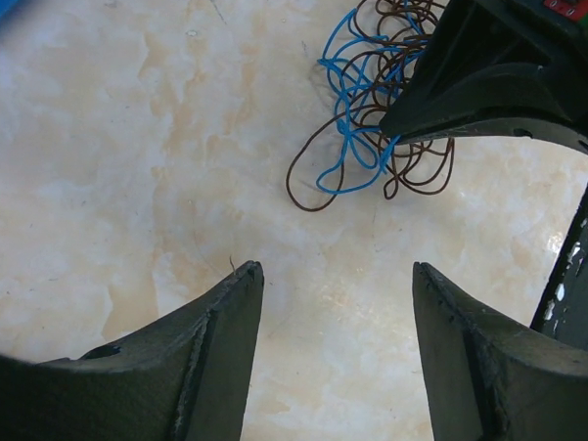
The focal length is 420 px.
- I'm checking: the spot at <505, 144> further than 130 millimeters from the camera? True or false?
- True
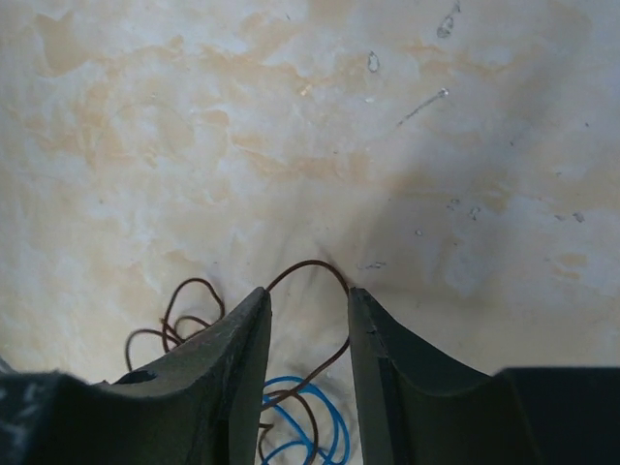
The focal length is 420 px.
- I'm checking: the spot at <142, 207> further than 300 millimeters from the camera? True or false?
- False
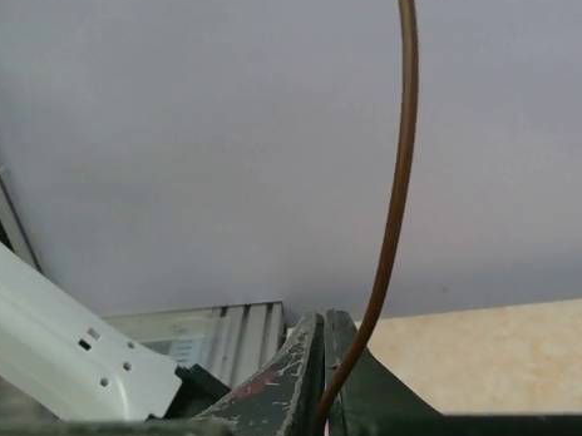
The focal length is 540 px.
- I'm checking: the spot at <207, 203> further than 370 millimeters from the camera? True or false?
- True
